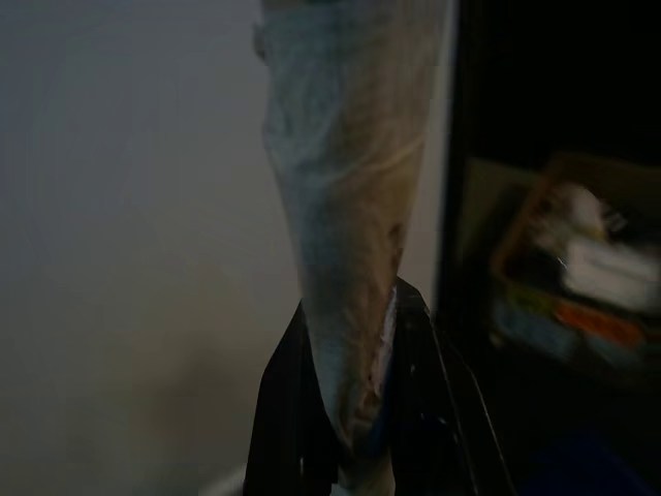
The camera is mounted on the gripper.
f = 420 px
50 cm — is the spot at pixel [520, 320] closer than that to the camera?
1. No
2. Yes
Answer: 1
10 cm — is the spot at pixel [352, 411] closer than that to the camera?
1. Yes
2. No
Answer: 1
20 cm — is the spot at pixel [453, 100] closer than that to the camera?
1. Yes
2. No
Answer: 2
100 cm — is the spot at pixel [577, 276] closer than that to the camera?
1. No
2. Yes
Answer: 2
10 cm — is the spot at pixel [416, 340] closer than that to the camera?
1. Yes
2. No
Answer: 1
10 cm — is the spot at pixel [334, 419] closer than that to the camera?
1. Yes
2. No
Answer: 1
